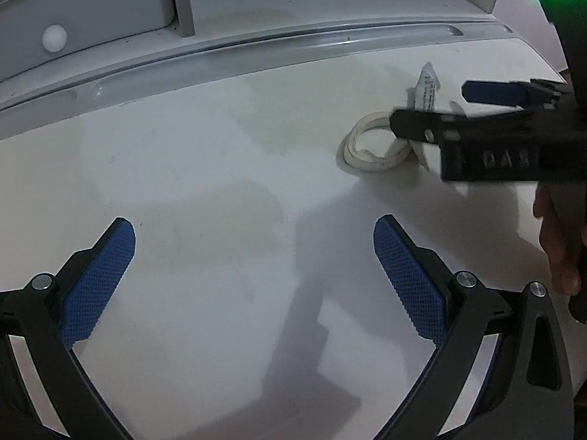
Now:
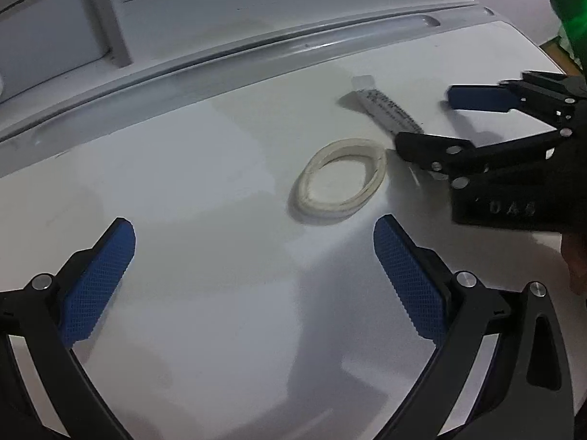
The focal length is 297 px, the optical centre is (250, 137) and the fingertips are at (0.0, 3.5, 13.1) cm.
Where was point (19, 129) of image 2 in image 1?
[70, 84]
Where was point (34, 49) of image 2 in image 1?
[103, 10]
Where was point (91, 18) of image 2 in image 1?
out of view
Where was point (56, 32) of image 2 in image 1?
out of view
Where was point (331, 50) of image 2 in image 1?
[361, 45]
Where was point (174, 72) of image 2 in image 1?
[232, 47]
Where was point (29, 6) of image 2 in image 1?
out of view
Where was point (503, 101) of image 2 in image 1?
[511, 96]
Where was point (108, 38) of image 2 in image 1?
[176, 10]
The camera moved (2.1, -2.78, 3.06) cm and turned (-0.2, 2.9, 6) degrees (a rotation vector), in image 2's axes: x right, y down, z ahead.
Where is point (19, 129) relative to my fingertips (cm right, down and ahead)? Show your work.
Same point in image 1: (70, 84)
Lens distortion: too large to triangulate
Depth by eye: about 18.8 cm
Right of the camera: about -18.9 cm
Down from the camera: about -0.6 cm
From the fingertips = (right, down, depth) - fingertips = (-18.9, -0.6, 18.8) - (0.0, 3.5, 13.1) = (-18.9, -4.1, 5.7) cm
If I closed now, would that point be between the fingertips? no
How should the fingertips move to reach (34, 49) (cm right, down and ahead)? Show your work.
Same point in image 1: (103, 10)
Lens distortion: too large to triangulate
Depth by eye: about 18.5 cm
Right of the camera: about -17.5 cm
Down from the camera: about -7.1 cm
From the fingertips = (right, down, depth) - fingertips = (-17.5, -7.1, 18.5) - (0.0, 3.5, 13.1) = (-17.5, -10.6, 5.4) cm
If I closed now, would that point be between the fingertips? no
